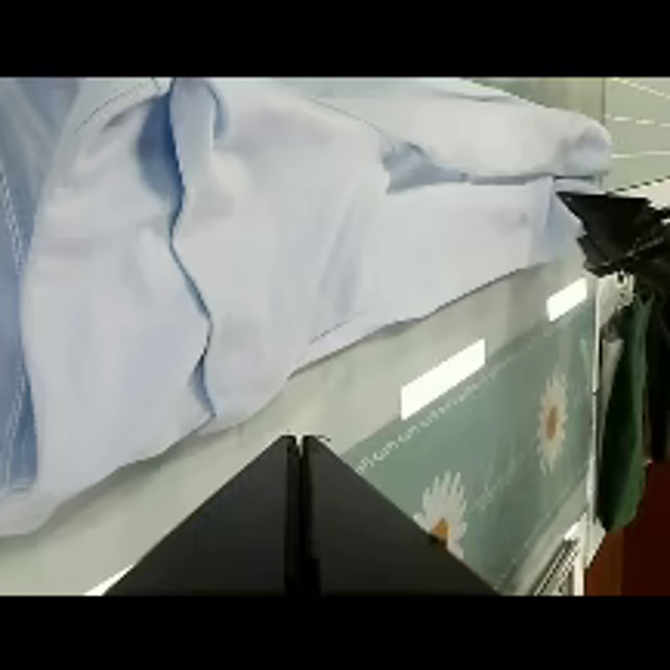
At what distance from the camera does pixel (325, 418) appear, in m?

0.446

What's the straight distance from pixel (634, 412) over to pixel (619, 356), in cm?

8.5

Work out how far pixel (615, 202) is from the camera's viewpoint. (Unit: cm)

68.1

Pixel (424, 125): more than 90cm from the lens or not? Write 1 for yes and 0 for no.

0

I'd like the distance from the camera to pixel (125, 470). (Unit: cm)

31.3

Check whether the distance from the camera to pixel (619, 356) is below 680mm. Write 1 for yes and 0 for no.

0

